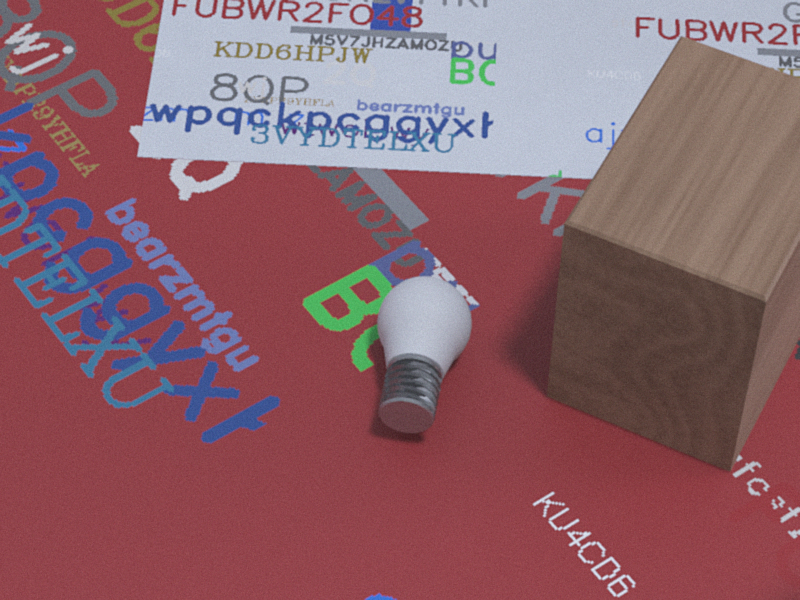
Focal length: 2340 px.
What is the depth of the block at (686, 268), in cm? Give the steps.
True span: about 9.3 cm
Opposite edges: (622, 426), (769, 67)
Span in the image = sqrt((769 - 622)^2 + (426 - 67)^2) = 388 px
Depth = focal length * true span / span in the image = 2340 * 9.3 / 388 = 56.1 cm
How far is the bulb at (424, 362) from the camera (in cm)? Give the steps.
True span: about 3.9 cm
Opposite edges: (423, 276), (426, 429)
Span in the image = sqrt((426 - 423)^2 + (429 - 276)^2) = 153 px
Depth = focal length * true span / span in the image = 2340 * 3.9 / 153 = 59.6 cm
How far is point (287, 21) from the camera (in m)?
0.657
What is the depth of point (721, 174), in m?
0.533
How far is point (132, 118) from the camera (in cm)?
63.4
